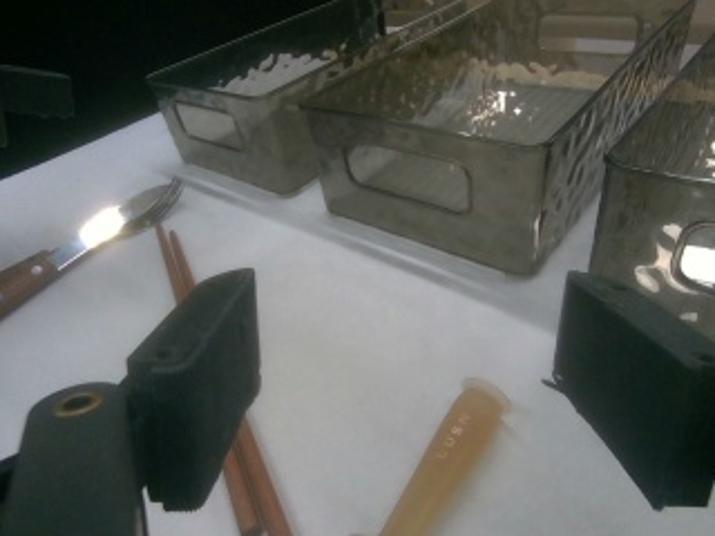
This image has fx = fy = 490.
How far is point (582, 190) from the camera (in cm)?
26.9
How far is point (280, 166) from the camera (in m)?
0.343
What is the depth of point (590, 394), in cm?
8.8
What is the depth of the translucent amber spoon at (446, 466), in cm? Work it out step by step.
Real size: about 1.7 cm
Opposite edges: (425, 454), (466, 477)
Size in pixels = sqrt((466 - 425)^2 + (477 - 454)^2) = 47 px
Depth = focal length * real size / size in pixels = 490 * 1.7 / 47 = 17.7 cm
